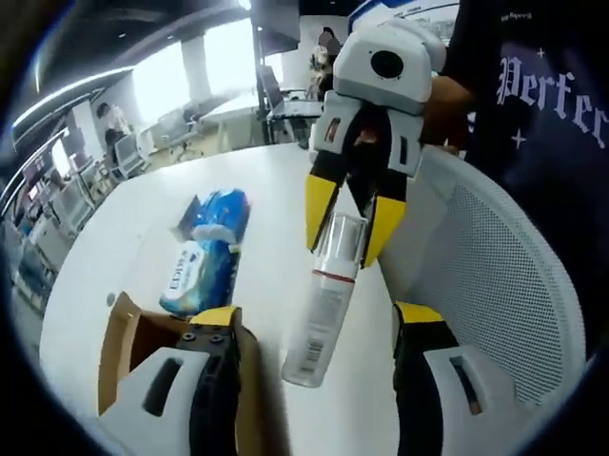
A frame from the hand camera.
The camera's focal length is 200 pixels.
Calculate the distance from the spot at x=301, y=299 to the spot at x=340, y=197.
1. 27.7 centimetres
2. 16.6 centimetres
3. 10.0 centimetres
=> 1. 27.7 centimetres
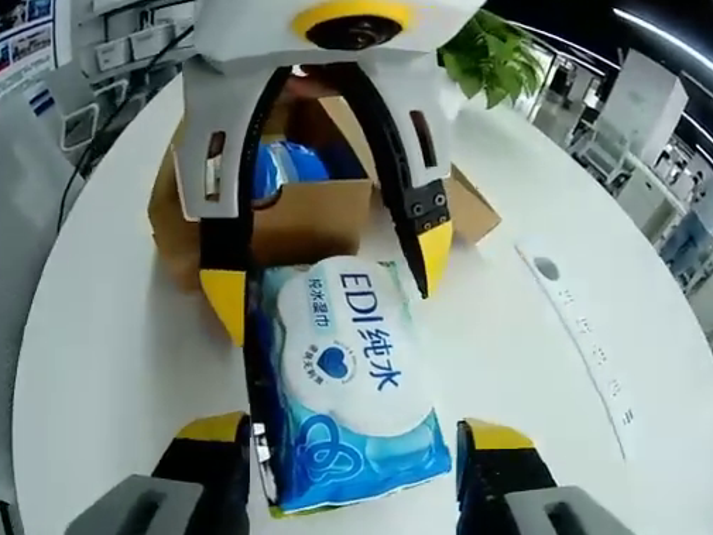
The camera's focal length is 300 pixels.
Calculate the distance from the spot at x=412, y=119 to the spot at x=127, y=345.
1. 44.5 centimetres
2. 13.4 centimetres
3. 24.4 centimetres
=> 3. 24.4 centimetres
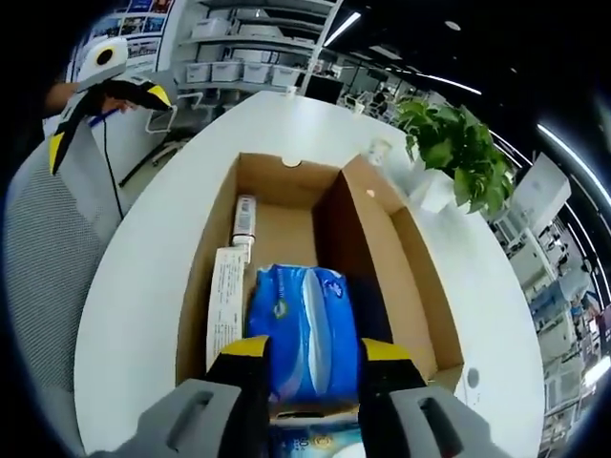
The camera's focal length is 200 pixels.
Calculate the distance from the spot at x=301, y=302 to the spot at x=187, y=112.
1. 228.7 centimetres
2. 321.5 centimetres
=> 1. 228.7 centimetres
